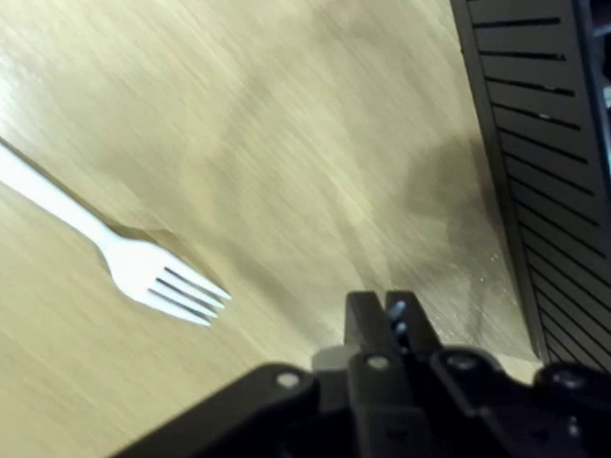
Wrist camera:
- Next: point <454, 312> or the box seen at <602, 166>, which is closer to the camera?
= box seen at <602, 166>
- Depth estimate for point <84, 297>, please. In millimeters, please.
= 282
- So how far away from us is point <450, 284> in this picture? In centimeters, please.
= 30.0
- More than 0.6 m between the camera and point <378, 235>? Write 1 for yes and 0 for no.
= 0
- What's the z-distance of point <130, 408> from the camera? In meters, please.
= 0.302
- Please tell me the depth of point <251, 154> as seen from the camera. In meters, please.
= 0.271
